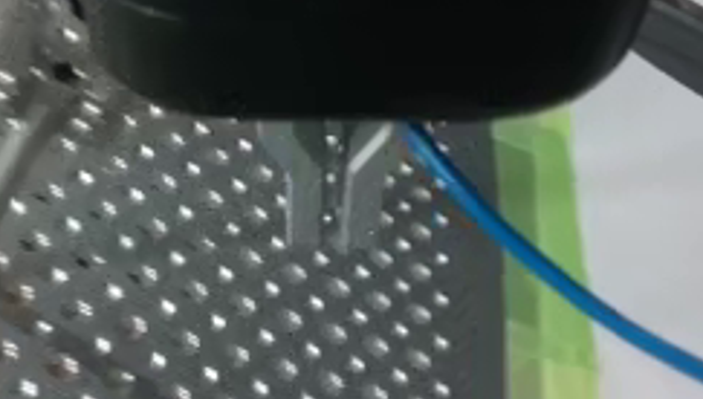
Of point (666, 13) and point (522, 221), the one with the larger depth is point (666, 13).
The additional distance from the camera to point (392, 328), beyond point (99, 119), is 170 mm.
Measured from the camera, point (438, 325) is 373 mm away.
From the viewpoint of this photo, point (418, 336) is 364 mm away.
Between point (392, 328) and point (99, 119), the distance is 197 mm.
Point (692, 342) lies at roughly 458 mm from the camera.
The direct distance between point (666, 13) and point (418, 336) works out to 354 mm.
